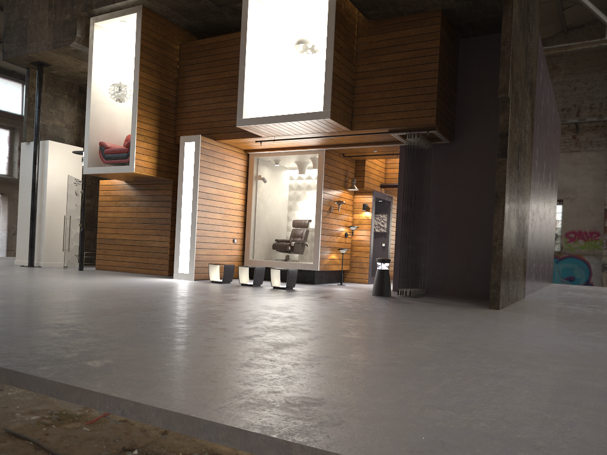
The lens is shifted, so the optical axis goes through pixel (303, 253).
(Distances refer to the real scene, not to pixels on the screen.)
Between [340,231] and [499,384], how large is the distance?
940 centimetres

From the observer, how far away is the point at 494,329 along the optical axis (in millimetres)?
5795

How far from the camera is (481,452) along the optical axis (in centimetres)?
208

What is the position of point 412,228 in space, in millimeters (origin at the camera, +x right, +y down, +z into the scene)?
(2027, -470, 9733)

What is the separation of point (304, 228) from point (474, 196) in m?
4.47

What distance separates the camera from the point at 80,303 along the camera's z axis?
6.21m

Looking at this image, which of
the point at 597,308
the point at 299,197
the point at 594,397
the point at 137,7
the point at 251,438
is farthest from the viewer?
the point at 299,197

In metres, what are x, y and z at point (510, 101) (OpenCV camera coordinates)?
(3.15, -2.32, 7.99)

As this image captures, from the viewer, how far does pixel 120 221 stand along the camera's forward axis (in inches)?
507

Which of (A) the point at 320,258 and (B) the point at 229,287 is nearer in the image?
(B) the point at 229,287

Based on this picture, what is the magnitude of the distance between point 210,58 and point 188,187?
2.94 metres

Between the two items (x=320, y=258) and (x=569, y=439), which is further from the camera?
(x=320, y=258)

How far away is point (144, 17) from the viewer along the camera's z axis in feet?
36.4

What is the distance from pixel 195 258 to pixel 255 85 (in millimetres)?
3749

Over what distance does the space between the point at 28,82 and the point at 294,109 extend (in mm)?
7279

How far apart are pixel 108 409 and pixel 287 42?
10.2m

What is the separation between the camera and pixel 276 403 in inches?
102

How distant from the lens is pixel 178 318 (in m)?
5.39

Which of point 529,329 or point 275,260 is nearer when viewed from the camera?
point 529,329

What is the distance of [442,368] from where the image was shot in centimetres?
360

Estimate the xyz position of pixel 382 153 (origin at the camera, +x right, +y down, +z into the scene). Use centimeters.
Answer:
(180, -229, 1197)

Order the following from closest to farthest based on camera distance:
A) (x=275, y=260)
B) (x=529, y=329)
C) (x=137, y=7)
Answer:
(x=529, y=329) < (x=137, y=7) < (x=275, y=260)

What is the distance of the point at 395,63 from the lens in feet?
31.2
